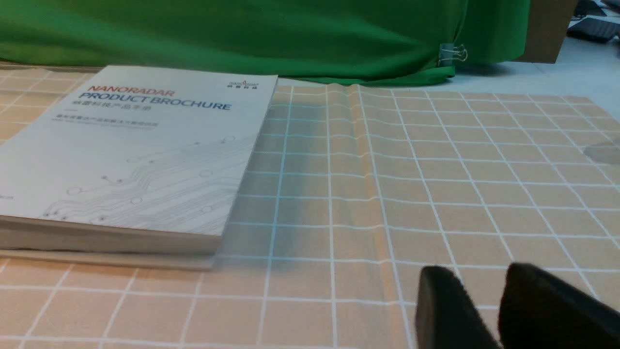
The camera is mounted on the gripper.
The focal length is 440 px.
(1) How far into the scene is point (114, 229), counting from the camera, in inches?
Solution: 10.6
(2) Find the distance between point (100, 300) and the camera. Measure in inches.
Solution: 10.6
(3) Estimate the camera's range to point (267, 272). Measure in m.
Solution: 0.299
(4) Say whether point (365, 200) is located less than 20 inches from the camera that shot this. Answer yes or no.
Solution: yes
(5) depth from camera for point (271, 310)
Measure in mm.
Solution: 273
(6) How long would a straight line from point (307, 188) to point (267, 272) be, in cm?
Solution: 10.3
